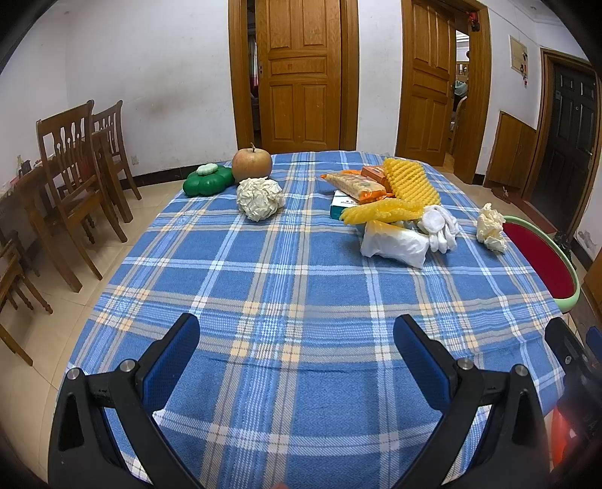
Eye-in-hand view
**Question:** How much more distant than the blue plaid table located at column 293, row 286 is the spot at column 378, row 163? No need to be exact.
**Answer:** 252 millimetres.

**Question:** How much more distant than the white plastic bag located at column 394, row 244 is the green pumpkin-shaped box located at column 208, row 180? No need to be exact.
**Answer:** 138 millimetres.

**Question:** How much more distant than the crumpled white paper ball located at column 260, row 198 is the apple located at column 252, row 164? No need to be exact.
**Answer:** 73 millimetres.

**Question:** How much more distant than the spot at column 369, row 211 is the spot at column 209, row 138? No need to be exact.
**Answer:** 1510 millimetres.

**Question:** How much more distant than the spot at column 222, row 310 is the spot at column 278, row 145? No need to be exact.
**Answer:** 1937 millimetres.

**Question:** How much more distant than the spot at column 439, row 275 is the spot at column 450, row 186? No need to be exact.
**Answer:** 182 millimetres.

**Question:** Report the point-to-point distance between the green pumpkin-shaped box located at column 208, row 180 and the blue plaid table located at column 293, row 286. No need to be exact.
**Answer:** 248 millimetres.

